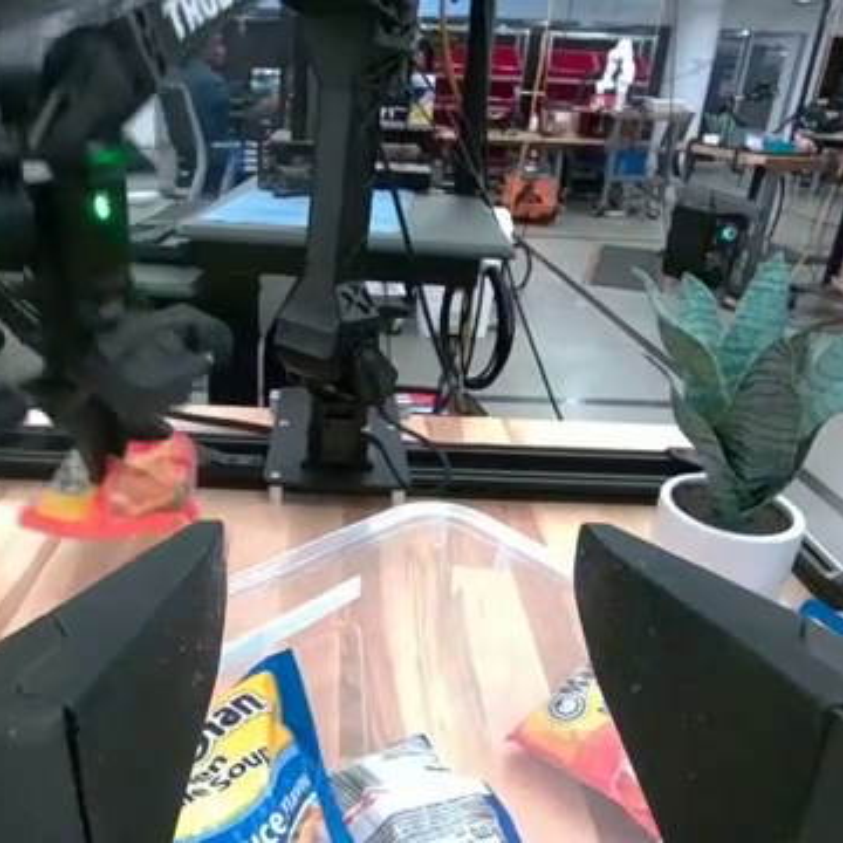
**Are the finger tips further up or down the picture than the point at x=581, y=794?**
The finger tips are further up in the picture.

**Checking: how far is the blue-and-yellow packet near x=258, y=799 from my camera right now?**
About 0.257 m from the camera.

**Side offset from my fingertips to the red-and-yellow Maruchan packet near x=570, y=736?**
I'd say 0.117 m right.

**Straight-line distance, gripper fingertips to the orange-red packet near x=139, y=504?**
Close to 0.410 m.

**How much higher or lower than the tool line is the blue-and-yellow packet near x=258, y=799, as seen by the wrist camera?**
Offset is 0.154 m down.

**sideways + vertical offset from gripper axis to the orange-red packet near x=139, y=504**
In the tool frame, pointing the fingers straight at the orange-red packet near x=139, y=504 calls for a shift of 0.137 m left and 0.166 m down.

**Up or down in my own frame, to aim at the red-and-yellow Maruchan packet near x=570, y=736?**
Should be down.

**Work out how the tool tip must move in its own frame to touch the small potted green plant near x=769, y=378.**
It's 0.258 m right, 0.081 m down and 0.352 m forward.

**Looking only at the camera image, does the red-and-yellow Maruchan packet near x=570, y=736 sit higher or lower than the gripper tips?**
The red-and-yellow Maruchan packet near x=570, y=736 is lower in the camera image.

